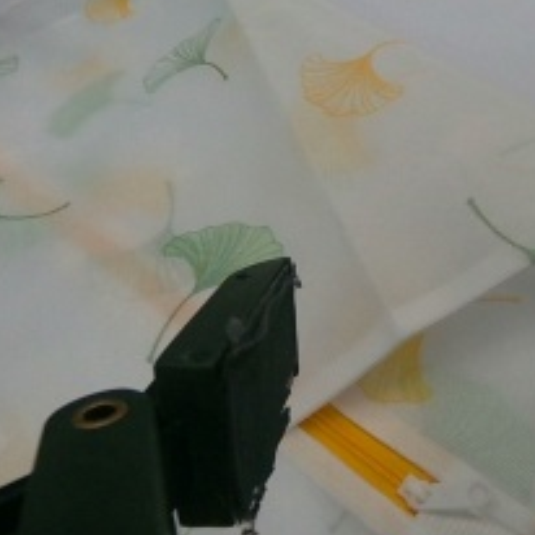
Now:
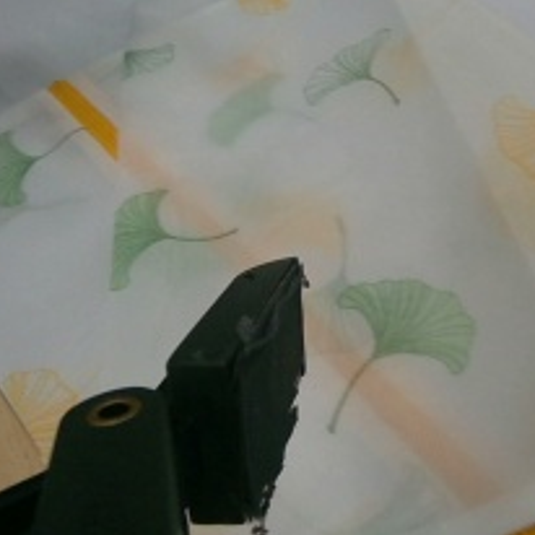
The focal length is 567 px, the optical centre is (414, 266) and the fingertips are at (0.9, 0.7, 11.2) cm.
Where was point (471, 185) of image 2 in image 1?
[283, 134]
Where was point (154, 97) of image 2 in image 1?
out of view
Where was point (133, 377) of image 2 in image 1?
out of view
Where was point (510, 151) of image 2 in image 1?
[313, 97]
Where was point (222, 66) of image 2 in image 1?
[66, 70]
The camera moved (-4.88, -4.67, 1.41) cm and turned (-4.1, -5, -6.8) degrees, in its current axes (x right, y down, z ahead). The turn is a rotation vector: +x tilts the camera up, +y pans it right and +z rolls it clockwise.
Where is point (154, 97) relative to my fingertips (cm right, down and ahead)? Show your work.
Match in image 1: out of view, so can't triangulate
Estimated depth ≈ 30.7 cm
Right of the camera ≈ -14.2 cm
Down from the camera ≈ -9.3 cm
From the fingertips = (right, down, depth) − fingertips = (-14.2, -9.3, 30.7) − (0.9, 0.7, 11.2) = (-15.1, -10.0, 19.5) cm
Is that point where the fingertips would close? no
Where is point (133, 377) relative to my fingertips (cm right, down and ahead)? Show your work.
Match in image 1: out of view, so can't triangulate
Estimated depth ≈ 20.7 cm
Right of the camera = (x − centre x) × depth ÷ focal length = (133 − 414) × 20.7 ÷ 567 = -10.3 cm
Down from the camera = (y − centre y) × depth ÷ focal length = (377 − 266) × 20.7 ÷ 567 = 4.1 cm
From the fingertips = (right, down, depth) − fingertips = (-10.3, 4.1, 20.7) − (0.9, 0.7, 11.2) = (-11.2, 3.4, 9.5) cm
Is that point where the fingertips would close? no
